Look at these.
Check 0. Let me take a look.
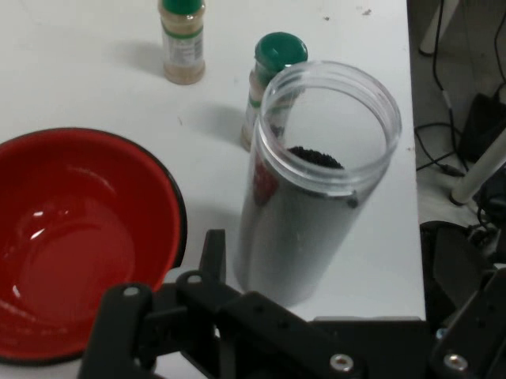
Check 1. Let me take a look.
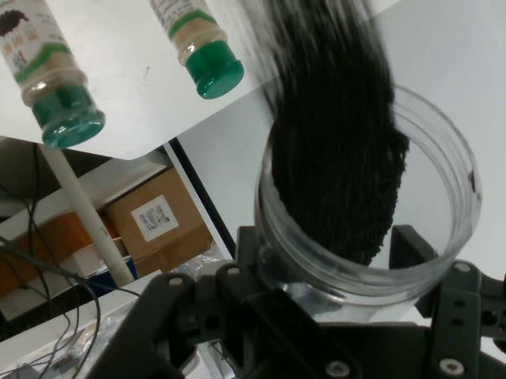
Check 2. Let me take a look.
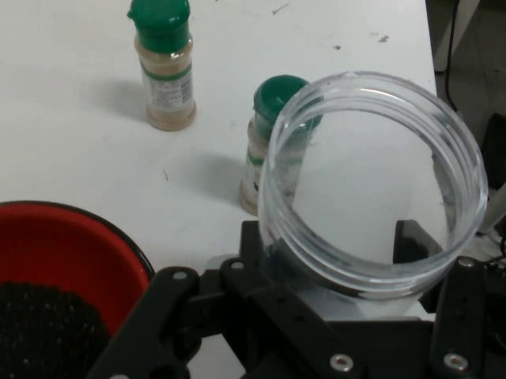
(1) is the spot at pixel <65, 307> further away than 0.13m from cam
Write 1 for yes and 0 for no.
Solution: 1
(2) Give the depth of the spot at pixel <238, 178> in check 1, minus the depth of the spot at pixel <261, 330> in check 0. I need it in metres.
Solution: 0.930m
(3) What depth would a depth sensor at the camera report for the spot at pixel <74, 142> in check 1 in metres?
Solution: ~0.288m
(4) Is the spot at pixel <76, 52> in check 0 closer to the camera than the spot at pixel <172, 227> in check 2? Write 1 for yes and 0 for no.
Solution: 0
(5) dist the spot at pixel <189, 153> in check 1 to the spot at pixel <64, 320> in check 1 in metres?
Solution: ~0.434m
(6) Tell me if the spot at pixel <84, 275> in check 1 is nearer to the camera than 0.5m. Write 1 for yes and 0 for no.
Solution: 0
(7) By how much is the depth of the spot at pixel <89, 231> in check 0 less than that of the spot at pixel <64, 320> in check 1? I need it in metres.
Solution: 0.418m
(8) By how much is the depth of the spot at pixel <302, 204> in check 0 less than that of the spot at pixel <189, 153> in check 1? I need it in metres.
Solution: 0.836m
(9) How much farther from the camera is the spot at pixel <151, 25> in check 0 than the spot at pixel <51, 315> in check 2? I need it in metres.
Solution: 0.204m
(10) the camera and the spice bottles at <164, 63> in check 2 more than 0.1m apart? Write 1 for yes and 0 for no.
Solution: 1
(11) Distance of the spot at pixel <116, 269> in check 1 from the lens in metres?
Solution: ~1.108m
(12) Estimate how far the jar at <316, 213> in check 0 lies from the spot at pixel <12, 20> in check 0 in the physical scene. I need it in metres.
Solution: ~0.396m
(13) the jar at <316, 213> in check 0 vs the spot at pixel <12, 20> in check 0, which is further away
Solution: the spot at pixel <12, 20> in check 0
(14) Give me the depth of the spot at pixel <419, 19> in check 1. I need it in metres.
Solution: ~0.871m
